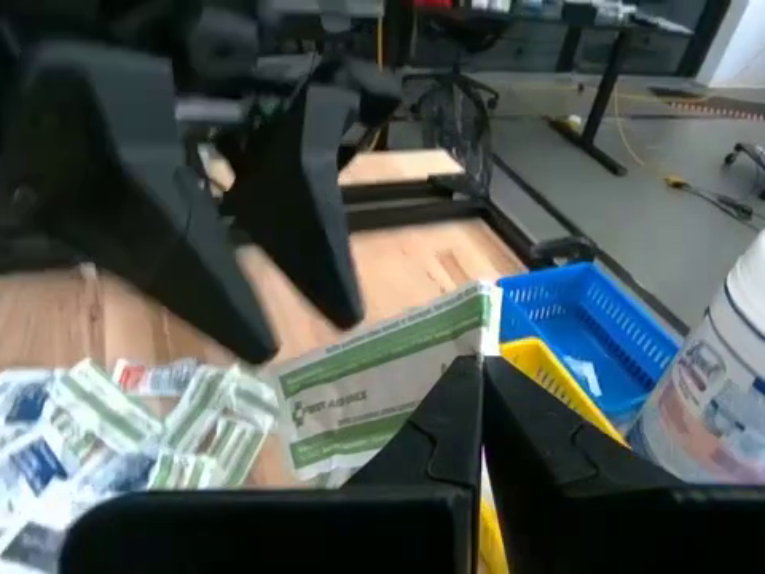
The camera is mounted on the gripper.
With 12 o'clock as straight ahead, which is closer to the direction of the green-striped bandage packet at (117,420) for a viewer in front of the camera looking back at it: 9 o'clock or 3 o'clock?
3 o'clock.
The green-striped bandage packet at (117,420) would fall on which page of a book spread, left or right, if the image is printed as-is?
Left.
